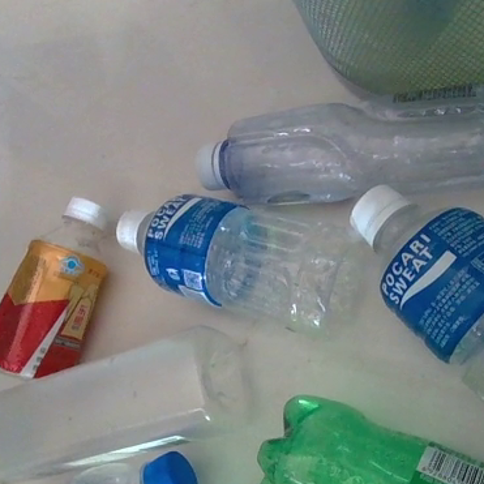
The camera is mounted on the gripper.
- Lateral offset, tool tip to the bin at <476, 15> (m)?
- 0.104 m right
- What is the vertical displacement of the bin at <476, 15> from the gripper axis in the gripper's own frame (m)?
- 0.069 m up
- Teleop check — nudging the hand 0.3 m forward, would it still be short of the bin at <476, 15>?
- no
